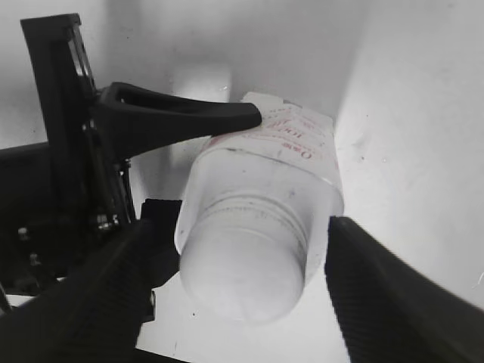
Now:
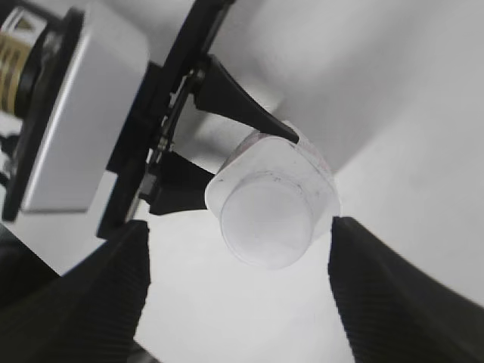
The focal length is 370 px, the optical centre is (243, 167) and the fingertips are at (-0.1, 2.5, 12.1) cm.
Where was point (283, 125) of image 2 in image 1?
[237, 109]
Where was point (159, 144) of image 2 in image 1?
[98, 225]
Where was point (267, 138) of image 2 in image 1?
[200, 157]
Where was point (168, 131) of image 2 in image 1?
[102, 205]
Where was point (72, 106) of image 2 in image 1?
out of view
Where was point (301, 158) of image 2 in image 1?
[250, 158]
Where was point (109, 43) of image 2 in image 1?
out of view
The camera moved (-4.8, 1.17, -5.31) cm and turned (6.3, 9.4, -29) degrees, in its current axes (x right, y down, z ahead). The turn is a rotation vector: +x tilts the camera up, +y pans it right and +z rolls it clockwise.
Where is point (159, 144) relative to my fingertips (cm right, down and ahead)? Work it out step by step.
Same point in image 1: (98, 225)
Lens distortion: small
With the camera's turn undone = (98, 225) rotated by (-6.3, -9.4, 29) degrees = (0, 170)
Parallax in x = 0 - 159 = -159 px
Pixels from centre = 0 - 243 = -243 px
Depth = (focal length * move right - pixels from centre * move ahead) / parallax = (370 * (-4.8) - (-243) * (-5.31)) / (-159) = (-1776 - 1290.33) / (-159) = -3066.33 / (-159) = 19.3 cm
Right of the camera = (x - centre x) * depth / focal length = (159 - 243) * 19.3 / 370 = -4.4 cm
Down from the camera = (y - centre y) * depth / focal length = (144 - 167) * 19.3 / 370 = -1.2 cm
Offset = (right, down, depth) - fingertips = (-4.4, -1.2, 19.3) - (-0.1, 2.5, 12.1) = (-4.3, -3.7, 7.2) cm
If I closed now, would that point be between the fingertips? no
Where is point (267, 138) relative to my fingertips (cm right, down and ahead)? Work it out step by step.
Same point in image 1: (200, 157)
Lens distortion: small
With the camera's turn undone = (200, 157) rotated by (-6.3, -9.4, 29) degrees = (140, 161)
Parallax in x = 140 - 267 = -127 px
Pixels from centre = 140 - 243 = -103 px
Depth = (focal length * move right - pixels from centre * move ahead) / parallax = (370 * (-4.8) - (-103) * (-5.31)) / (-127) = (-1776 - 546.93) / (-127) = -2322.93 / (-127) = 18.3 cm
Right of the camera = (x - centre x) * depth / focal length = (267 - 243) * 18.3 / 370 = 1.2 cm
Down from the camera = (y - centre y) * depth / focal length = (138 - 167) * 18.3 / 370 = -1.4 cm
Offset = (right, down, depth) - fingertips = (1.2, -1.4, 18.3) - (-0.1, 2.5, 12.1) = (1.3, -3.9, 6.2) cm
If I closed now, would that point be between the fingertips? no
